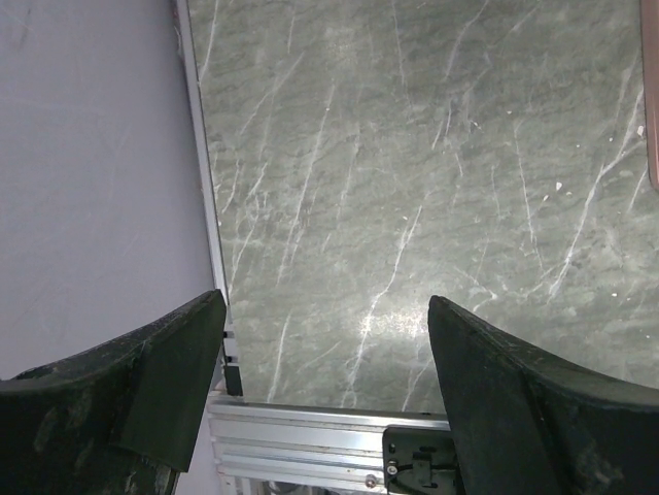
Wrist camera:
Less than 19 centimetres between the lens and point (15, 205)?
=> no
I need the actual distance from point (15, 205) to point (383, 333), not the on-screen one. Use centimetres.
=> Somewhere around 30.4 centimetres.
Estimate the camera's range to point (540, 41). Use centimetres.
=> I'd say 31.0 centimetres.
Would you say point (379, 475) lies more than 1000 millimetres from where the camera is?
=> no
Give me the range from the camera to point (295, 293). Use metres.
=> It's 0.403 metres away.
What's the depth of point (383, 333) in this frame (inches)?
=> It's roughly 15.3 inches from the lens.
